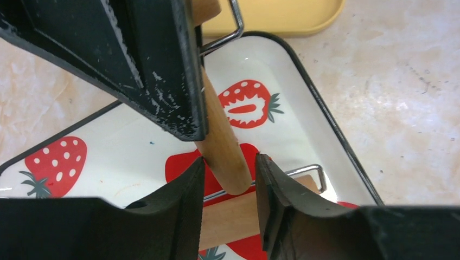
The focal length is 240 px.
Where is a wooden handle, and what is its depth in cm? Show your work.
Pixel: (230, 219)
Edges: (221, 202), (233, 241)
Apparent span = sqrt((233 - 221)^2 + (241 - 202)^2) = 41 px
True span: about 3.2 cm
Depth = focal length * true span / apparent span = 240 * 3.2 / 41 = 18.7 cm
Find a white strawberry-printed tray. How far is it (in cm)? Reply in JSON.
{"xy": [112, 158], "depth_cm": 23.8}
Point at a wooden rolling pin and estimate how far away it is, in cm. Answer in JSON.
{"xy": [219, 149], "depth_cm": 13.2}
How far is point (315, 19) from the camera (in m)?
0.217
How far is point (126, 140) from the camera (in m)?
0.237
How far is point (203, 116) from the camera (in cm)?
10.6
